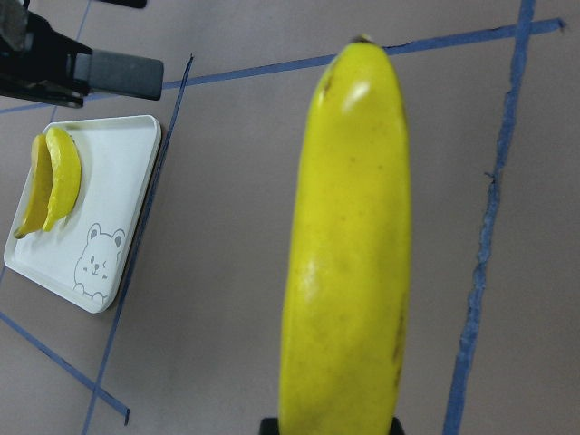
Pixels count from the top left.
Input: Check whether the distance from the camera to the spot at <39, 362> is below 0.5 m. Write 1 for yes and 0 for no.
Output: 0
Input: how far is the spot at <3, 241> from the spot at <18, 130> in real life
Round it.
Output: approximately 0.26 m
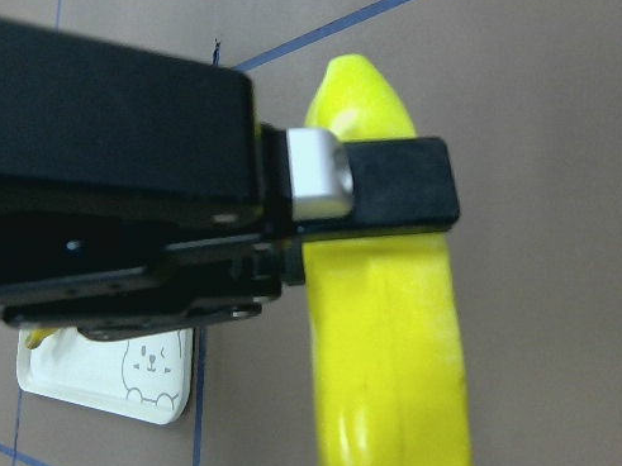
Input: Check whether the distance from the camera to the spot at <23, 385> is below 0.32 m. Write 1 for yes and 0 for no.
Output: 0
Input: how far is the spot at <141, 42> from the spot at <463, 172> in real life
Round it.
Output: approximately 0.46 m
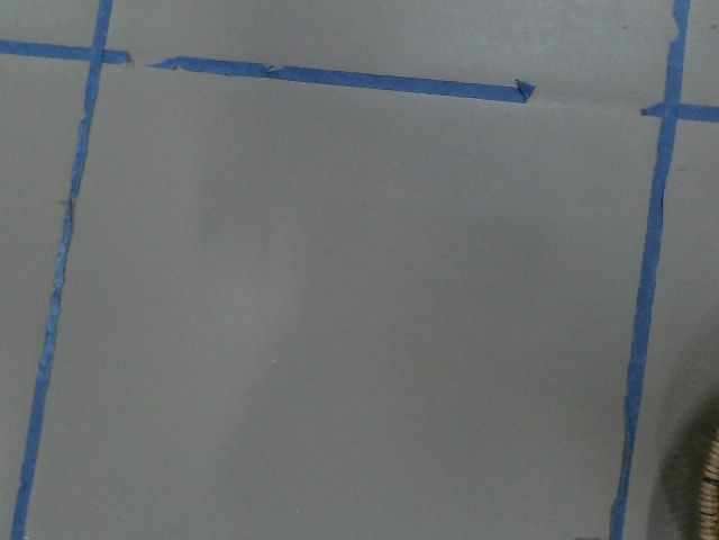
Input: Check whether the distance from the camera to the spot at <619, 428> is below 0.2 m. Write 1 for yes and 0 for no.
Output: 0
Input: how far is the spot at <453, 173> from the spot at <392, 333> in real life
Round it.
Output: approximately 0.11 m
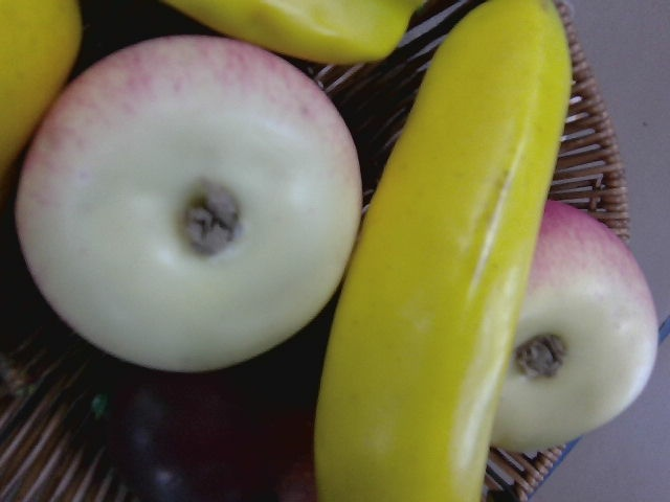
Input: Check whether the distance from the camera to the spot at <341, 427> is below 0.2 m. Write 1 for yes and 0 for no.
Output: 1
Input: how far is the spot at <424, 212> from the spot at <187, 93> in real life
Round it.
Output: approximately 0.05 m
